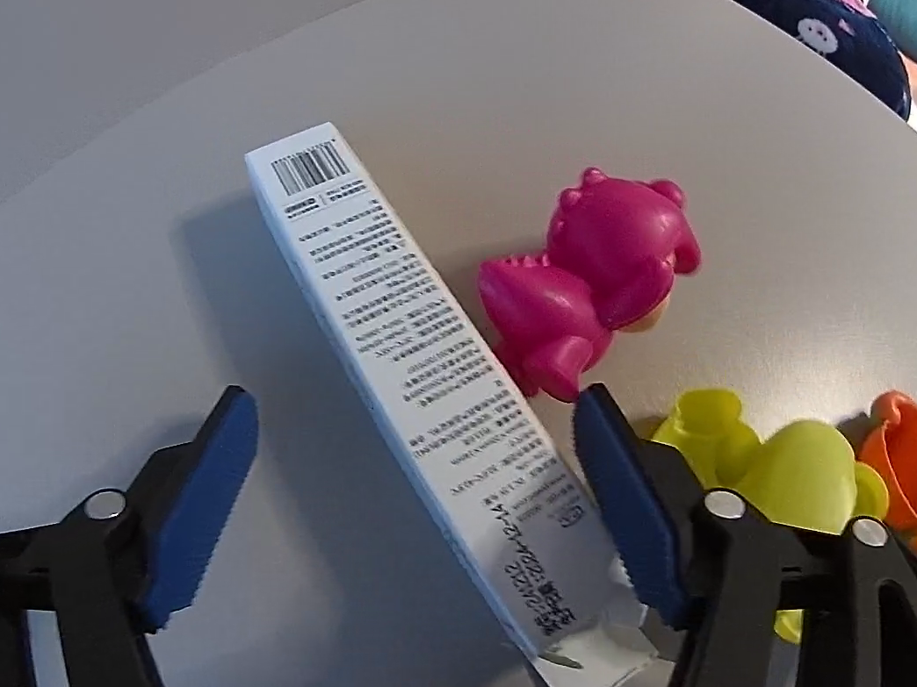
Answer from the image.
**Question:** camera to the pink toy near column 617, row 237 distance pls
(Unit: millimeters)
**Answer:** 124 mm

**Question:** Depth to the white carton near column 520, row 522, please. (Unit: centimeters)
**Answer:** 9.4 cm

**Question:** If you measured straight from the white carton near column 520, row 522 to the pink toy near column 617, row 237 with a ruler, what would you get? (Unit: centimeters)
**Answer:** 7.0 cm

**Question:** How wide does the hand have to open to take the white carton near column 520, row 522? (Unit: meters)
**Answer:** 0.028 m

